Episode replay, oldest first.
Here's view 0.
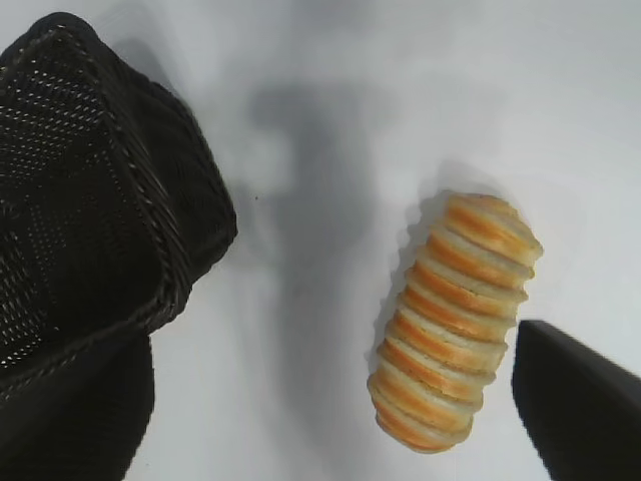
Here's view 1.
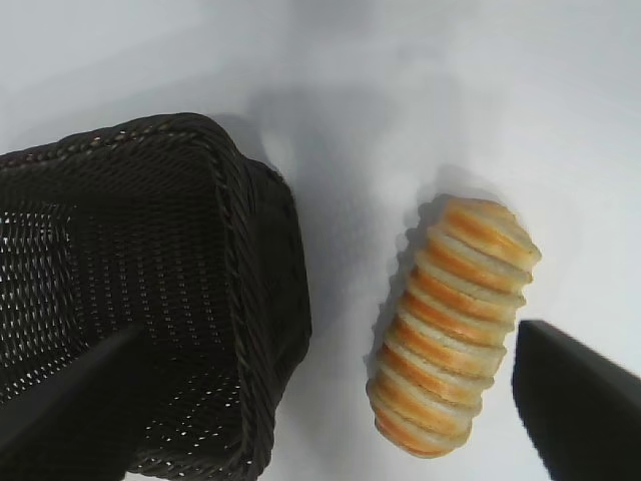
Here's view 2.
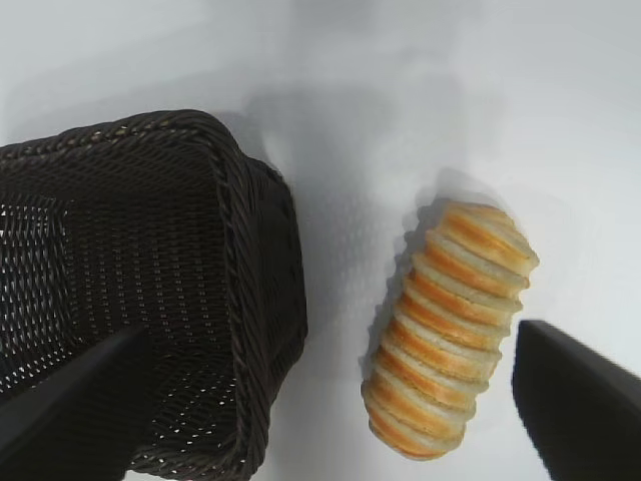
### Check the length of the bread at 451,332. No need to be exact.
5 inches

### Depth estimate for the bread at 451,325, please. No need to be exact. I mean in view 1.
10 inches

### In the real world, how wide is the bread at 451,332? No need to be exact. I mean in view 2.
2 inches

